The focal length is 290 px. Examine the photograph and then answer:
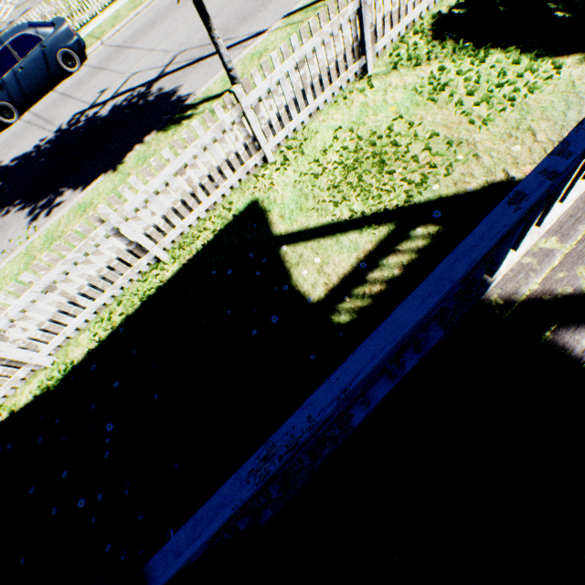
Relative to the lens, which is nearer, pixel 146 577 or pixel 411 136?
pixel 146 577

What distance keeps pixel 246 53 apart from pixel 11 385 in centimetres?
837

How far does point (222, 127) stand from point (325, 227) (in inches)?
84.0

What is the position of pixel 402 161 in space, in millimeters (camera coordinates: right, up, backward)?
(1583, 1885, -4203)

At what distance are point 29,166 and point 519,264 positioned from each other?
12.1 meters

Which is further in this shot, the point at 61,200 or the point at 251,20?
the point at 251,20

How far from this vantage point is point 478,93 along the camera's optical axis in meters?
4.35

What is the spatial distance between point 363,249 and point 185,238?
10.1 ft

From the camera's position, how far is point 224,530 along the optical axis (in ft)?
4.37

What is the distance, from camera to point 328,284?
3801 millimetres

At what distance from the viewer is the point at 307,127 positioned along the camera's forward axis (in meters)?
5.30

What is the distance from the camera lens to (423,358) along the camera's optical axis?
7.03 ft

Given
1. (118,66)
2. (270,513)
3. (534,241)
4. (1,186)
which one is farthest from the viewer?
(118,66)

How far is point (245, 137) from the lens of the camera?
185 inches

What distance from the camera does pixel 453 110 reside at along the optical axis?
4.37m

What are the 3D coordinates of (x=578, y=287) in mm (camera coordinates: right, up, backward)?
(1984, 35, -2031)

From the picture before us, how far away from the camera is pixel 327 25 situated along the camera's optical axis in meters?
4.43

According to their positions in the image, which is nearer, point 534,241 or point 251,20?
point 534,241

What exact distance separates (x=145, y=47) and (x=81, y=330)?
33.8 feet

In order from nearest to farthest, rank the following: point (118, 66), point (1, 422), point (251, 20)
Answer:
point (1, 422), point (251, 20), point (118, 66)

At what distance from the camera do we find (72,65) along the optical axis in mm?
11109

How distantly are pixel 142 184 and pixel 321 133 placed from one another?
307cm

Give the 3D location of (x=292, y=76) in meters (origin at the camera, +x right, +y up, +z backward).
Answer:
(-0.01, 3.38, -4.58)
